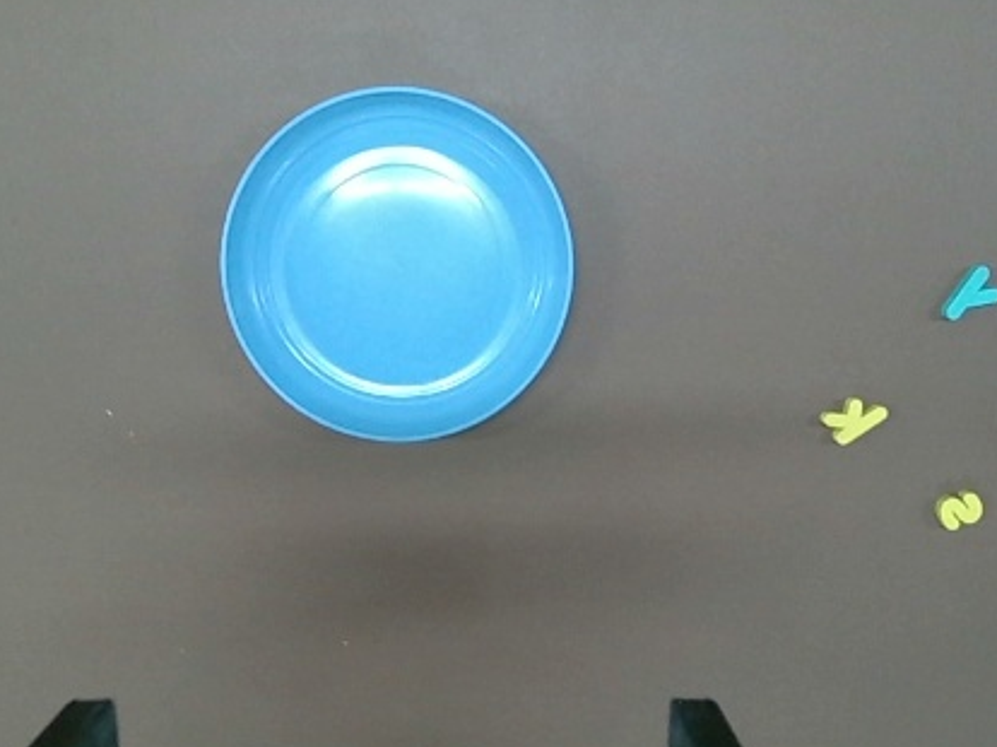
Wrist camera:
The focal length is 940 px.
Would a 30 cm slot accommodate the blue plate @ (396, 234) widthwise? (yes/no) yes
